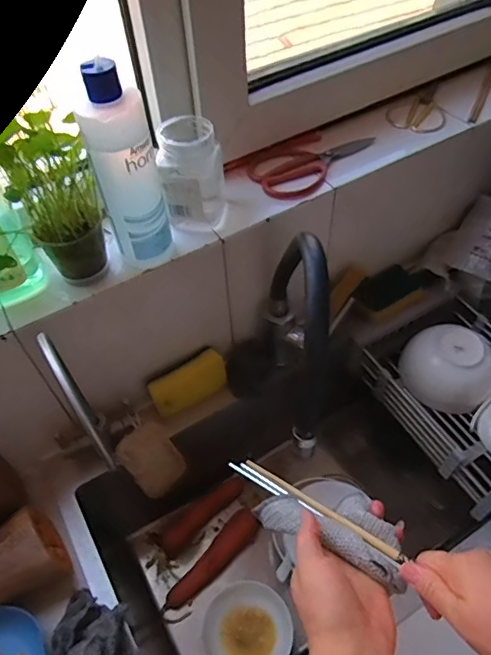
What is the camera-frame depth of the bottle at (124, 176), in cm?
50.6
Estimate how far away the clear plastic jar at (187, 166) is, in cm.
59.4
